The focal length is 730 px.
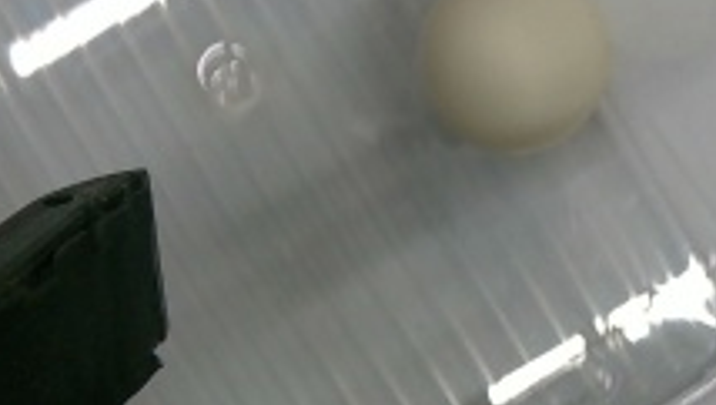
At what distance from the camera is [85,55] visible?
0.177 m

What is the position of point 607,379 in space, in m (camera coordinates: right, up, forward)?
(0.063, -0.045, 0.178)

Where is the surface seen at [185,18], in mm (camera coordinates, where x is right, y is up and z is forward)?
(-40, 44, 176)

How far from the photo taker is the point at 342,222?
178mm

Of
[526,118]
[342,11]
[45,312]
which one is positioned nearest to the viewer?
[45,312]

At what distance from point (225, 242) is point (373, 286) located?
0.037 meters

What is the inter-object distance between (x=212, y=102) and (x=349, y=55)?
34 millimetres

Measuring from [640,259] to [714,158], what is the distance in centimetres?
3.2

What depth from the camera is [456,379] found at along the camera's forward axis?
0.179 metres

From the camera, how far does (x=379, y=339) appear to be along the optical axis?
0.179 metres

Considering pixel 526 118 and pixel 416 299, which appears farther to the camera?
pixel 416 299

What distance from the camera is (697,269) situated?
17.5 centimetres

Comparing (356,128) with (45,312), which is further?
(356,128)

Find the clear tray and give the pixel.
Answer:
(81, 25)

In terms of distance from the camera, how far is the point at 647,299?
17.6 cm

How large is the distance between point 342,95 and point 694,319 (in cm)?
10.5

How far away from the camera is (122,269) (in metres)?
0.084

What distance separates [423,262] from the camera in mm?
177
